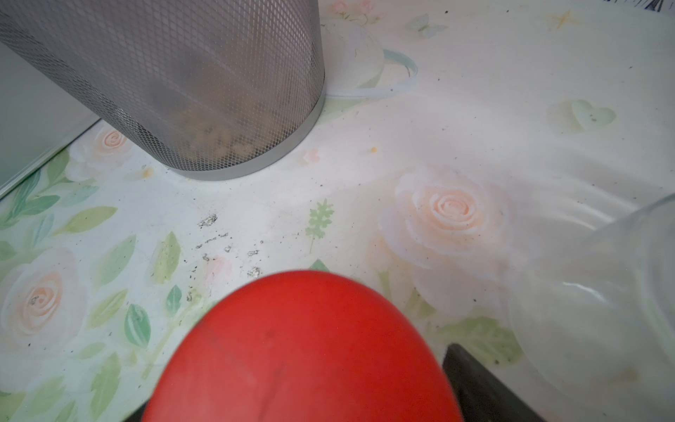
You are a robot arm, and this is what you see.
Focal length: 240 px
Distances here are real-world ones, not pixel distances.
* **pixel [538, 389] to pixel [340, 179] straight line:** 7.6 in
* **pixel [138, 334] to pixel [323, 133] straight line:** 9.0 in
* **pixel [540, 364] to pixel [122, 382] straight line:** 11.3 in
* **pixel [122, 382] depth estimate:** 6.8 in
* **lens-to-pixel [540, 364] distance:** 5.8 in
* **distance camera to pixel [323, 133]:** 9.7 in
* **depth to pixel [106, 402]:** 6.7 in
* **pixel [138, 334] distance from viewpoint:** 7.3 in
